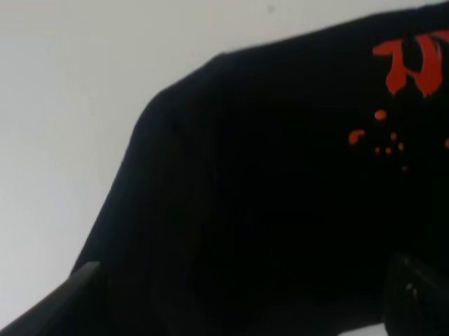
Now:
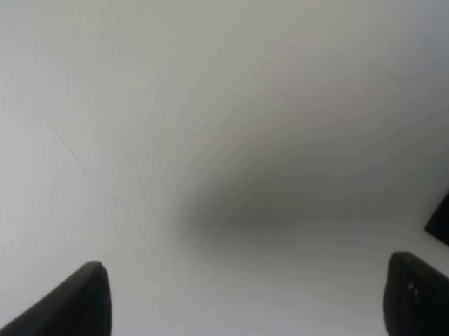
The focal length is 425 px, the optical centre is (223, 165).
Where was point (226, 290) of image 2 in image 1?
out of view
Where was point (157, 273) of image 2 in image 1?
out of view
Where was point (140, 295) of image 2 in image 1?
out of view
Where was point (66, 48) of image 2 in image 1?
out of view
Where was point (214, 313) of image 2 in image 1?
out of view
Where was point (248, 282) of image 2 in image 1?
out of view
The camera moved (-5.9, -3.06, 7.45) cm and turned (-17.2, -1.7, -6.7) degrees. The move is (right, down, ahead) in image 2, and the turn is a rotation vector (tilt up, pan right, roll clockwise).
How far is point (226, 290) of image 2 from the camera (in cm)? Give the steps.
In image 1: out of view, so can't triangulate
Depth: about 17.1 cm
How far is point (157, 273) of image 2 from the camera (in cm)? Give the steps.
In image 1: out of view, so can't triangulate
Depth: about 17.1 cm
